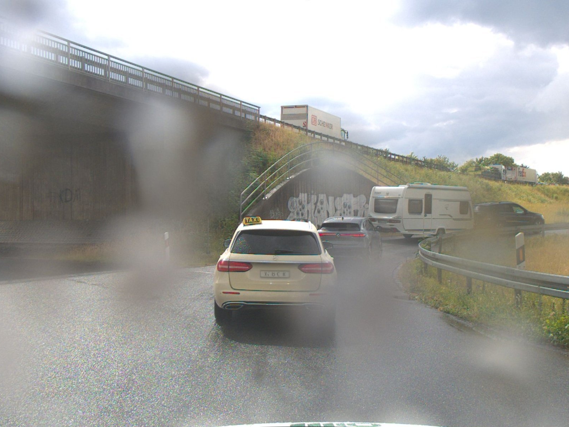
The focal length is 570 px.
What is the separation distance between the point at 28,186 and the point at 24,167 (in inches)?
41.4

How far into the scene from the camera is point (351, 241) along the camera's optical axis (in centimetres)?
1687

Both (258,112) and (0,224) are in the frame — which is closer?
(0,224)

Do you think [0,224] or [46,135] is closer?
[46,135]

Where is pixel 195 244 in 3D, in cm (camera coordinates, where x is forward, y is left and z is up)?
(2403, 368, -121)

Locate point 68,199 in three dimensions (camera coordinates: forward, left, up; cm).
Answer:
(2976, 1101, 68)

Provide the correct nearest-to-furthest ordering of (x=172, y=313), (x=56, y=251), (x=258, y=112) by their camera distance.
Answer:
(x=172, y=313) < (x=56, y=251) < (x=258, y=112)

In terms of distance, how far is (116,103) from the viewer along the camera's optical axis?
24749 mm

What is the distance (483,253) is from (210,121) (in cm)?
1550

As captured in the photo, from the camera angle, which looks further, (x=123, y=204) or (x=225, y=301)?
(x=123, y=204)

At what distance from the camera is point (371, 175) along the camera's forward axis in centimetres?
4003

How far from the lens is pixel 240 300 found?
25.3 ft

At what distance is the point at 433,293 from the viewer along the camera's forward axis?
11.3 meters

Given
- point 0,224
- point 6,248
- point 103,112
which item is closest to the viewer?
point 103,112

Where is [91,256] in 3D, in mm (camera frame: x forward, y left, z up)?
(23326, 7719, -1630)

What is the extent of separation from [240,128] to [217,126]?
1825 mm

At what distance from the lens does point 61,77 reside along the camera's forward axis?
21.2 meters

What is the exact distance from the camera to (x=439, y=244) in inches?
809

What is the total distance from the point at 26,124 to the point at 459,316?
22149 mm

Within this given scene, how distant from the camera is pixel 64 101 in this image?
22.8m

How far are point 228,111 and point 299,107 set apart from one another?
1569cm

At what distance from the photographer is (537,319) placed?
26.3 feet

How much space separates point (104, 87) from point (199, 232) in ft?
22.9
